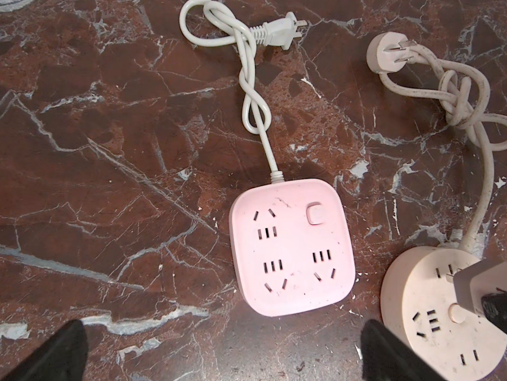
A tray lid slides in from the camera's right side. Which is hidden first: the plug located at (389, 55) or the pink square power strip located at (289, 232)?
The plug
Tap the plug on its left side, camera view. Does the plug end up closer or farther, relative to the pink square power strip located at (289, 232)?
Farther
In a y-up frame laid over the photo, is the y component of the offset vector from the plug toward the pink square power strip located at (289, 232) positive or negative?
Negative
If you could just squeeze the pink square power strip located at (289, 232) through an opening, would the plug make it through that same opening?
Yes
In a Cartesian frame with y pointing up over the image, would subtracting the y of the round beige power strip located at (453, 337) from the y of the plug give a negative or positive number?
Positive
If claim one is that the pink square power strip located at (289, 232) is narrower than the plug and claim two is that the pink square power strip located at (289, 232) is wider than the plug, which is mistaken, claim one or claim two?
Claim one
